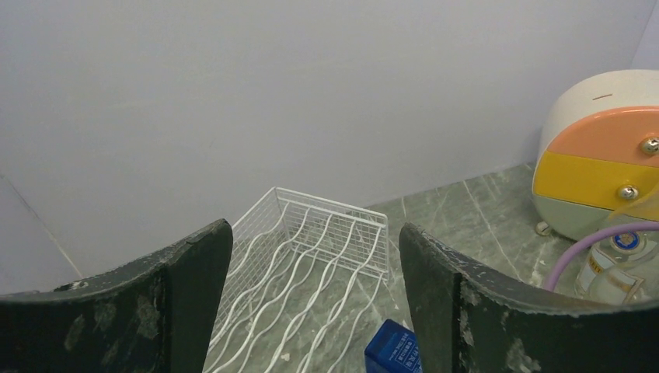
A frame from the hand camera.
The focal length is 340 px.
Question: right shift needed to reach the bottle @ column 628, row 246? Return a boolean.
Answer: true

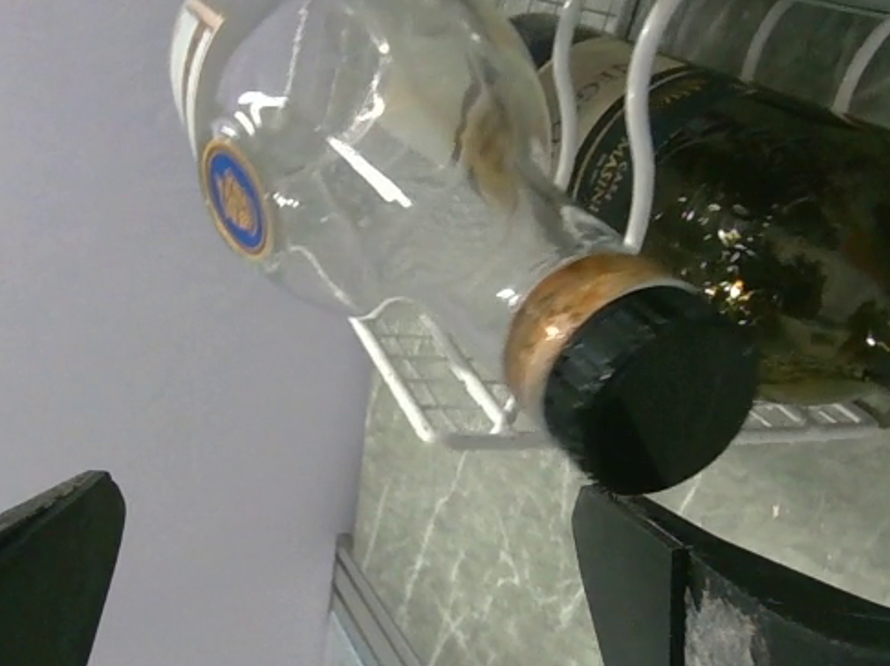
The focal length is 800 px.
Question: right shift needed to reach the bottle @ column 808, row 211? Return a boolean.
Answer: true

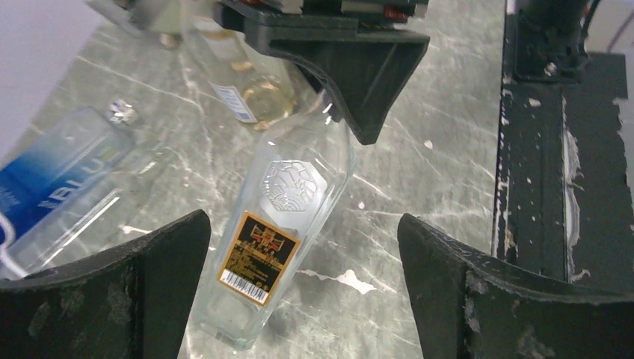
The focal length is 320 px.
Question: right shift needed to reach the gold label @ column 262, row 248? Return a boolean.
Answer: false

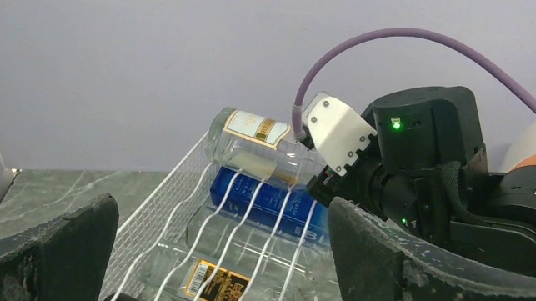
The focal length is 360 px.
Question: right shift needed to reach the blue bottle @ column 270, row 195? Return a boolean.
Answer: true

